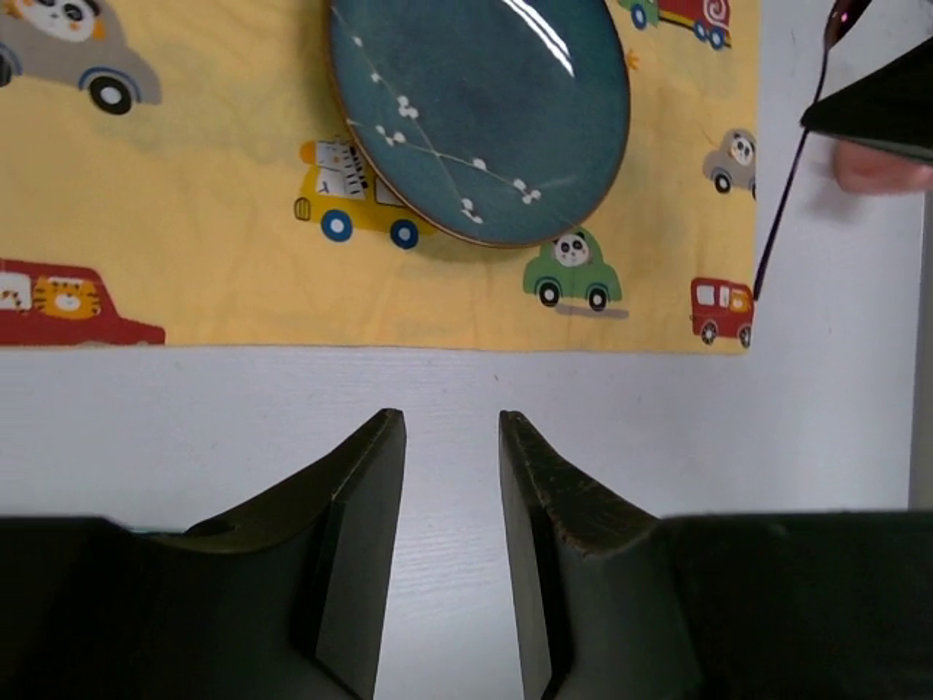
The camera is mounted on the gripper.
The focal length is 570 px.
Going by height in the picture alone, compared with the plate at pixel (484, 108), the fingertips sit lower.
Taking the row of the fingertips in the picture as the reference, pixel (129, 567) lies below it.
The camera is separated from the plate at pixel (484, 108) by 0.364 m.
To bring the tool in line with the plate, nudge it right.
